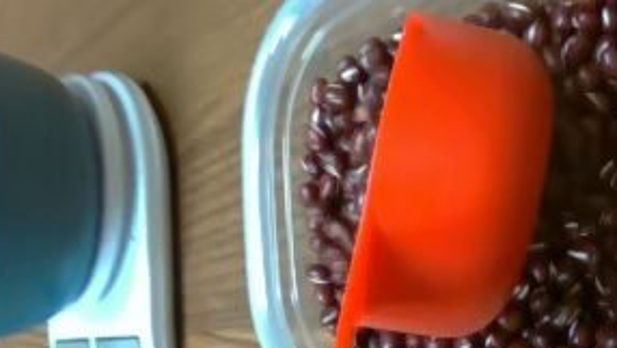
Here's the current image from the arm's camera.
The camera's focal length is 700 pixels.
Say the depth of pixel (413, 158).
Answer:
12.0 centimeters.
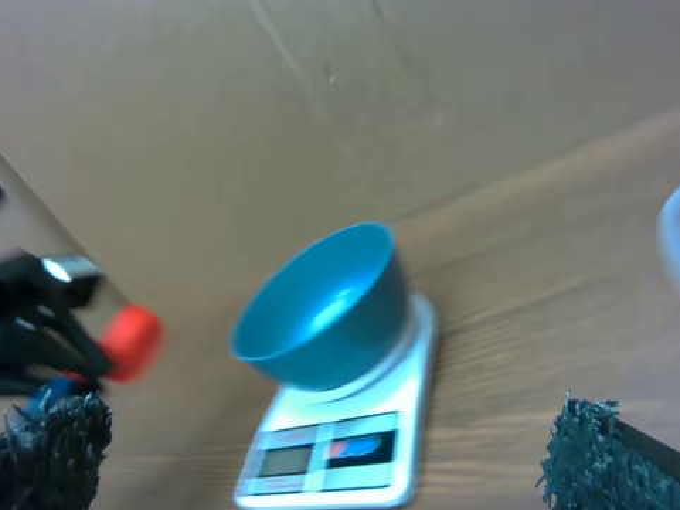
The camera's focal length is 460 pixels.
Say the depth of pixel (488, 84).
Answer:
54.4 centimeters.
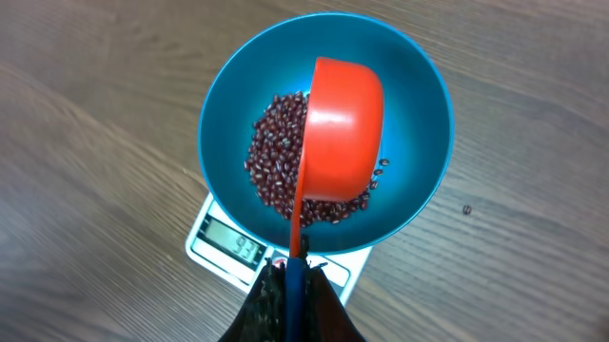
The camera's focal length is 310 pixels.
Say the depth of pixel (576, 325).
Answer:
24.1 centimeters.
